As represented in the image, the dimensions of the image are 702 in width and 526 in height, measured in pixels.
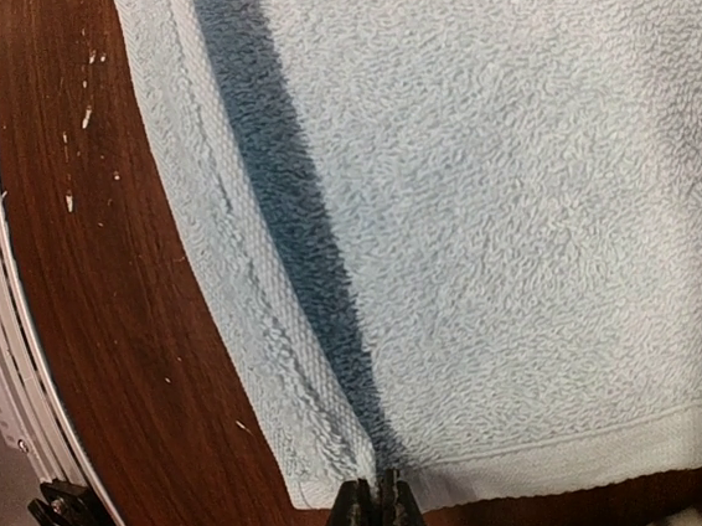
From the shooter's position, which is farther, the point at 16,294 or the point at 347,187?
the point at 16,294

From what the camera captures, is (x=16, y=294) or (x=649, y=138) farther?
(x=16, y=294)

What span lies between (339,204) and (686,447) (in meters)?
0.10

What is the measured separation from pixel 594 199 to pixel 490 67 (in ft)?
0.11

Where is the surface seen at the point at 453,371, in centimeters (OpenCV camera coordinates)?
(2.3, 2.5, 9.2)

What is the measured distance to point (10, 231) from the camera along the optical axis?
0.527 ft

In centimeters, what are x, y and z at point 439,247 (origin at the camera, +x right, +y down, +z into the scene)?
(1.9, -0.3, 8.8)

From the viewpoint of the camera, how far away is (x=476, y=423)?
3.62 inches

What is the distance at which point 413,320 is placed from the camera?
93mm

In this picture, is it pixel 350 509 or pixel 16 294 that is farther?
pixel 16 294

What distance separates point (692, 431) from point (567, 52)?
0.298ft

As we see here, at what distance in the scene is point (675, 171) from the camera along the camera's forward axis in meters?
0.07

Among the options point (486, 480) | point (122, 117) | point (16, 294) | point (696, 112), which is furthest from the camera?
point (16, 294)

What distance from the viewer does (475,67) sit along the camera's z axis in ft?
0.25

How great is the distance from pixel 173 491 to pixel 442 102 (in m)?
0.17

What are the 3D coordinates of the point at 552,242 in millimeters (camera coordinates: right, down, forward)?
(41, -4, 79)

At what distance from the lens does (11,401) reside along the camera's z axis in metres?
0.19

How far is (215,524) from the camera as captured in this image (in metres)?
0.14

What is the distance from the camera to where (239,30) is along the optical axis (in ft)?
0.30

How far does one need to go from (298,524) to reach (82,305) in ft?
0.38

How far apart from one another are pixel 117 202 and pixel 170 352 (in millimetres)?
53

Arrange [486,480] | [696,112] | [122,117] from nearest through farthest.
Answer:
1. [696,112]
2. [486,480]
3. [122,117]

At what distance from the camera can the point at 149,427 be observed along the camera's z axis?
14.3 cm
